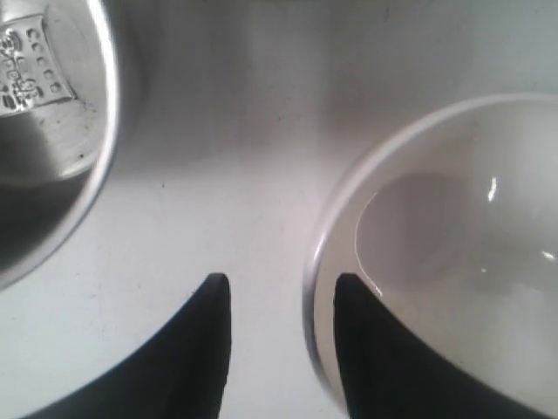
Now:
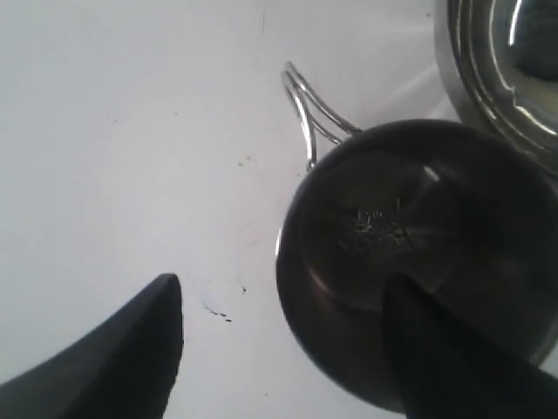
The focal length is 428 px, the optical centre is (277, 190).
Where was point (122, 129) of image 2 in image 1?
out of view
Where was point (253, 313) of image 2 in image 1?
out of view
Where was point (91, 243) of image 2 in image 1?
out of view
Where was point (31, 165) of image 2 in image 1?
out of view
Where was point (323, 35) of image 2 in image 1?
out of view
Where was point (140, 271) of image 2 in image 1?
out of view
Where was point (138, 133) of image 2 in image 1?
out of view
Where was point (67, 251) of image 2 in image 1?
out of view
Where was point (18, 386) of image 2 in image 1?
on the gripper
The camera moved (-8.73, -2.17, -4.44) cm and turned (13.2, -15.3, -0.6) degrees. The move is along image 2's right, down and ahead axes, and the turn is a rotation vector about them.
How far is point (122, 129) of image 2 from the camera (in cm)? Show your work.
Same point in image 1: out of view, so can't triangulate
Estimated depth ≈ 21.9 cm
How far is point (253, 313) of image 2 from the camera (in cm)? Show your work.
Same point in image 1: out of view, so can't triangulate
Estimated depth ≈ 21.2 cm
